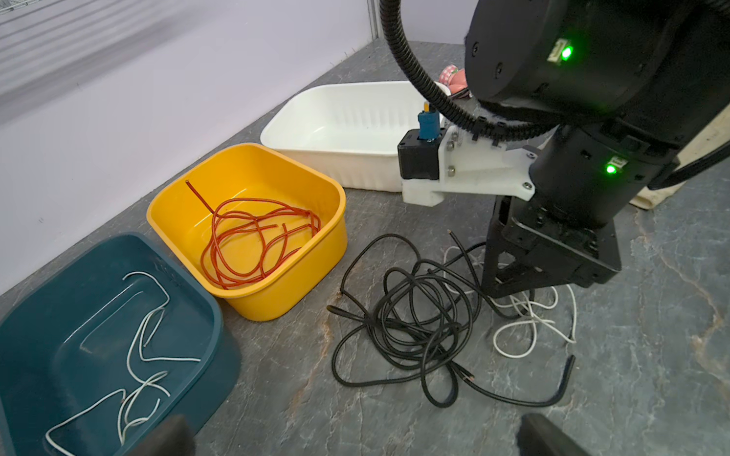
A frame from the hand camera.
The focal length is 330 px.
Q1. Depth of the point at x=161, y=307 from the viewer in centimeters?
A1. 35.6 centimetres.

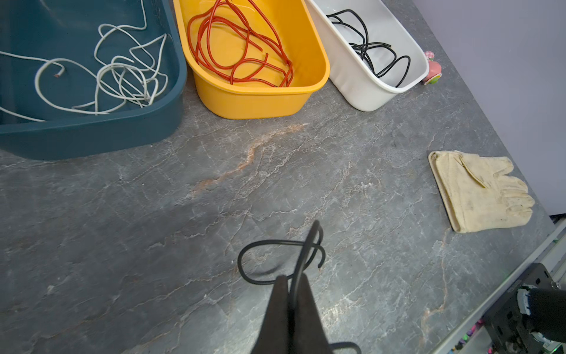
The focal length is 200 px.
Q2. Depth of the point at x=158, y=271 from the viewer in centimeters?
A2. 17.6 centimetres.

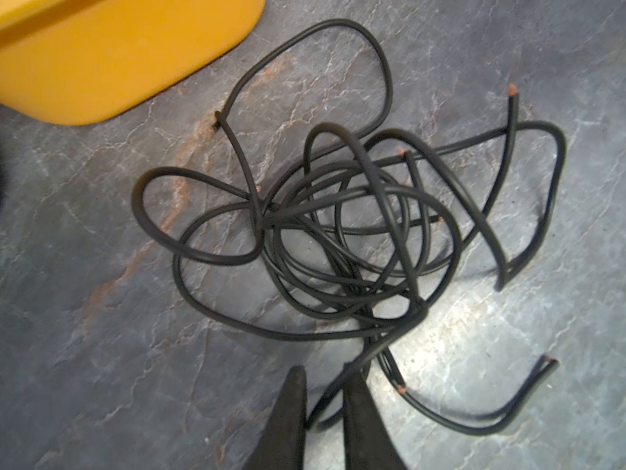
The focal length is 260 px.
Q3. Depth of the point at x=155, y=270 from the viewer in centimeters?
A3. 13.2 centimetres.

